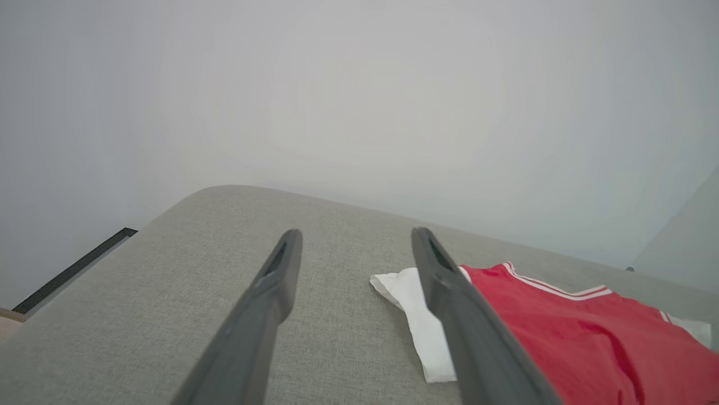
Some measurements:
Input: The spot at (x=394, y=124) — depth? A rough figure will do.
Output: Measured from the camera, the spot at (x=394, y=124) is 53 cm away.
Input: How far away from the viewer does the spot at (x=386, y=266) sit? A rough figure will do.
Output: The depth of the spot at (x=386, y=266) is 32 cm.
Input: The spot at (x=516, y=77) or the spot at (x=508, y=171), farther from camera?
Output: Given the spot at (x=516, y=77) and the spot at (x=508, y=171), the farther one from the lens is the spot at (x=508, y=171).
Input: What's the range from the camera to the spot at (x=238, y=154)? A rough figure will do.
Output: The depth of the spot at (x=238, y=154) is 59 cm.
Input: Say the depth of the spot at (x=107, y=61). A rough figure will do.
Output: From the viewpoint of this photo, the spot at (x=107, y=61) is 52 cm away.
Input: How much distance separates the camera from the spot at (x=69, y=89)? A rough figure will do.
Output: In this image, the depth of the spot at (x=69, y=89) is roughly 52 cm.
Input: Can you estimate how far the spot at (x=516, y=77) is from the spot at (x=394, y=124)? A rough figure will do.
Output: The real-world distance between the spot at (x=394, y=124) and the spot at (x=516, y=77) is approximately 23 cm.
